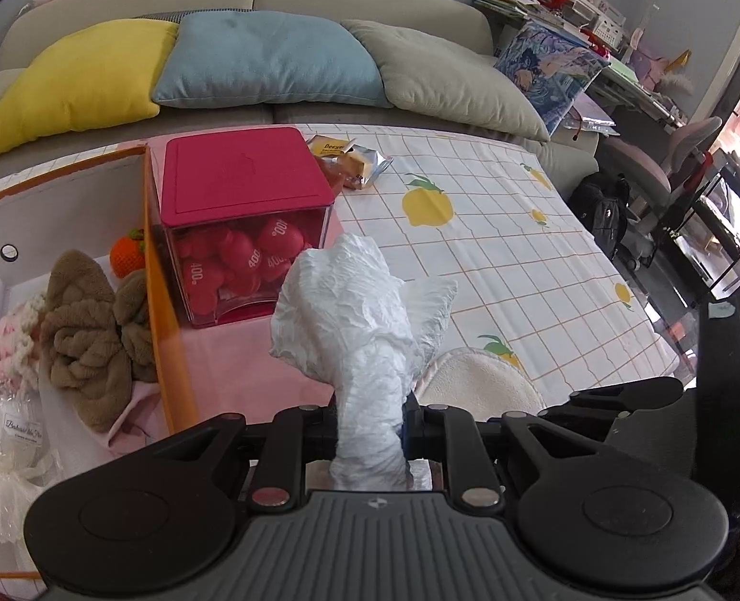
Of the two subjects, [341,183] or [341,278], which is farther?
[341,183]

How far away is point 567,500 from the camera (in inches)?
1.99

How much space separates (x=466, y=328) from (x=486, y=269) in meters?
0.10

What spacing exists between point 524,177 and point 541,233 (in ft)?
0.58

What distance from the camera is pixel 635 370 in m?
0.38

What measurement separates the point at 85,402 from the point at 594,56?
118.2cm

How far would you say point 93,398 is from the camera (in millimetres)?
182

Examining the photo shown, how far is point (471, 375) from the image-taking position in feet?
1.04

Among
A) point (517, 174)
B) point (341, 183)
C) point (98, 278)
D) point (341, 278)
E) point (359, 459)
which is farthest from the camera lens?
point (517, 174)

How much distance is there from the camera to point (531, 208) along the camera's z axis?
1.771 ft

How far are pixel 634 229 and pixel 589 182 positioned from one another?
73.4 centimetres

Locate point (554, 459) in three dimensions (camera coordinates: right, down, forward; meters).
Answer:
(0.039, 0.034, 0.063)

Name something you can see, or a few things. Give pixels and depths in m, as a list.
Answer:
- table (519, 255): 0.451 m
- crumpled white paper tissue (360, 313): 0.121 m

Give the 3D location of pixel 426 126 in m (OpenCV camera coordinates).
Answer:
(0.115, -0.361, 0.676)

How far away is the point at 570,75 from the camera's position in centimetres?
72.0

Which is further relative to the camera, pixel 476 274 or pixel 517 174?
pixel 517 174

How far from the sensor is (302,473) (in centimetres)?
6.9

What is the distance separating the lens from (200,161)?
232 millimetres
